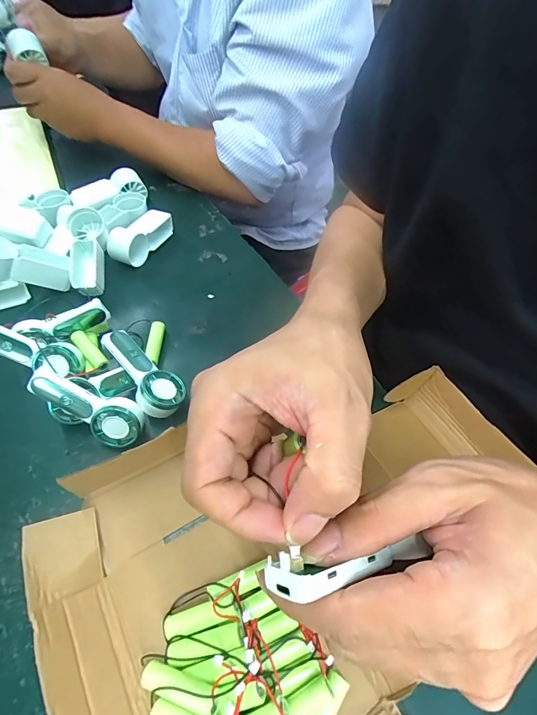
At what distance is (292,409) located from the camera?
0.168m

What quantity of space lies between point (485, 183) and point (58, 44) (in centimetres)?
72.4

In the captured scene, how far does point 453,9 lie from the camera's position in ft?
0.658

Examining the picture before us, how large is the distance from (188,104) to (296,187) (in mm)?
209

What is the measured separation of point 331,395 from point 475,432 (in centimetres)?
22.2

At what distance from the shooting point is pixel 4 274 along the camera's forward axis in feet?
1.263

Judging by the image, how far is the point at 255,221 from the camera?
0.730 metres

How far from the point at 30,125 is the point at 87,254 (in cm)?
45.8

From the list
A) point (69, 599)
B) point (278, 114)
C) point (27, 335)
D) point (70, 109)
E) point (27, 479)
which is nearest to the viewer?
point (69, 599)

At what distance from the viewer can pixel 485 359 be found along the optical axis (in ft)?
0.966

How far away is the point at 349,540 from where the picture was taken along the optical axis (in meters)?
0.152

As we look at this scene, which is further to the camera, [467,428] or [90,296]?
[90,296]

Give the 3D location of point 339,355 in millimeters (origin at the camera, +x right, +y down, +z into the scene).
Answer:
(33, -1, 176)

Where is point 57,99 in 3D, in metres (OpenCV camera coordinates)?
(-0.292, -0.358, 0.519)

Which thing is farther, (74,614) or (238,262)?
(238,262)

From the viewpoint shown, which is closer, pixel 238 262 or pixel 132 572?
pixel 132 572

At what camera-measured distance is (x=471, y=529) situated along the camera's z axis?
0.143 metres

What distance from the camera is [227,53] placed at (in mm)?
457

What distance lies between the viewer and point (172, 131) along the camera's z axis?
54.3 cm

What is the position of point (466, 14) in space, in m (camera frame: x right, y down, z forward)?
(0.104, -0.181, 0.197)

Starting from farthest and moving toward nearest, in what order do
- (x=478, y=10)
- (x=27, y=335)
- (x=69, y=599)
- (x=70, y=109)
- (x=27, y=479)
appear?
1. (x=70, y=109)
2. (x=27, y=335)
3. (x=27, y=479)
4. (x=69, y=599)
5. (x=478, y=10)

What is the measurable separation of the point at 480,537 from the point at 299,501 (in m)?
0.067

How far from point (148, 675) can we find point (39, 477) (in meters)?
0.169
